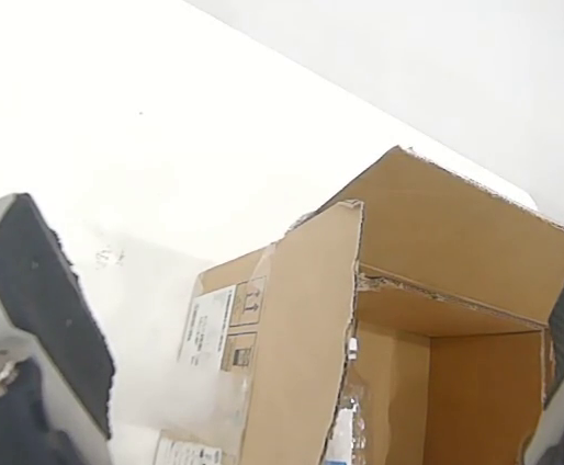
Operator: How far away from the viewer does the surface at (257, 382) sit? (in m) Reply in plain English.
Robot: Roughly 0.319 m.
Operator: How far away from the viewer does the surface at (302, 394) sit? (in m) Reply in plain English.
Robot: Roughly 0.249 m.
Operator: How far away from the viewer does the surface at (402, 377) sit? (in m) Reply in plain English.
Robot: Roughly 0.582 m.
